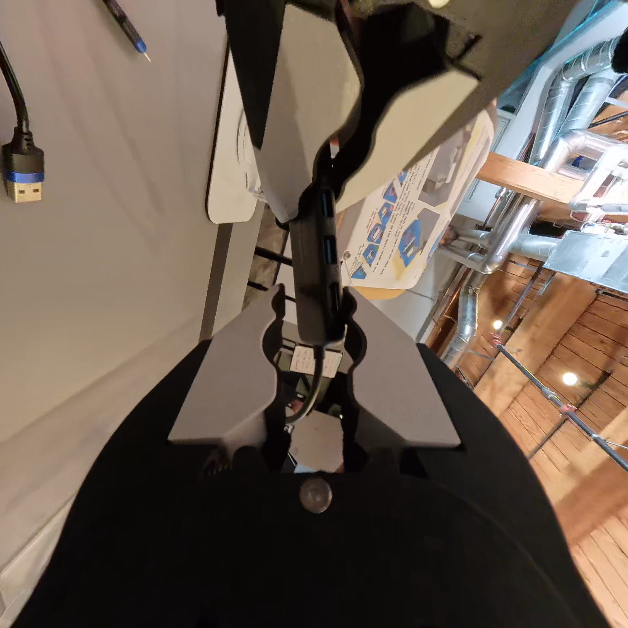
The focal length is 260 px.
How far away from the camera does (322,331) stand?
122 mm

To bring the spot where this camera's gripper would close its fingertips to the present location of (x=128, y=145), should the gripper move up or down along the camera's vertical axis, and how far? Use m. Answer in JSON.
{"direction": "up", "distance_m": 0.105}

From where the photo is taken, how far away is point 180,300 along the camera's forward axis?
32.6cm

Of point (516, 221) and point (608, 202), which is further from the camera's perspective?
point (516, 221)

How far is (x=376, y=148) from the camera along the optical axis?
104mm

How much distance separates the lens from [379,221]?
1.191 ft

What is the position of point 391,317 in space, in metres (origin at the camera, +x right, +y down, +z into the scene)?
(1.424, 0.063, 4.832)

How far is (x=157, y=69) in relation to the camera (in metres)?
0.189

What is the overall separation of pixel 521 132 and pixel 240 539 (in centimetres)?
451.8

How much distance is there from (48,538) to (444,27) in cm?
42.8

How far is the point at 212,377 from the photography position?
7.9 cm

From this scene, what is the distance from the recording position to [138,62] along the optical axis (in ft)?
0.571

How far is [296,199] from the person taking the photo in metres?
0.121

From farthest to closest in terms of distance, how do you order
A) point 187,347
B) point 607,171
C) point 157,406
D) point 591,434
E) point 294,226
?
1. point 607,171
2. point 591,434
3. point 187,347
4. point 294,226
5. point 157,406

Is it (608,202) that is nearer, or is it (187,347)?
(187,347)

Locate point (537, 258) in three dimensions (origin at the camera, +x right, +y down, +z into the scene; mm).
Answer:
(2047, -504, 2409)

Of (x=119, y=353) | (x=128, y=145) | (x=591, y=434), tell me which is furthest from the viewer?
(x=591, y=434)

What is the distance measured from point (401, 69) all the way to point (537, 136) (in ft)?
13.092

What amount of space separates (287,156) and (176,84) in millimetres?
194

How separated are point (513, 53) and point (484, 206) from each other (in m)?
4.249

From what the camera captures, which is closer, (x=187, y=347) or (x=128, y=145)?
(x=128, y=145)

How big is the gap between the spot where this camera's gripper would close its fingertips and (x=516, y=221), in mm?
3209

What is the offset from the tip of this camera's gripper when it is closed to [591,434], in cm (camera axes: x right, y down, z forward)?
(175.4, 77.9, 151.3)

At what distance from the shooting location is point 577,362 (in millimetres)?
2493

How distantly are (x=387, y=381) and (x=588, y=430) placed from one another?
2487 mm

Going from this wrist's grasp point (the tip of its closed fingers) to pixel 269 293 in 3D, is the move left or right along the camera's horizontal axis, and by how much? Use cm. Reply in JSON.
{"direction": "left", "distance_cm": 2.1}

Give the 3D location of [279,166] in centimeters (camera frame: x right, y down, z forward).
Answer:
(-1.4, -5.8, 10.3)
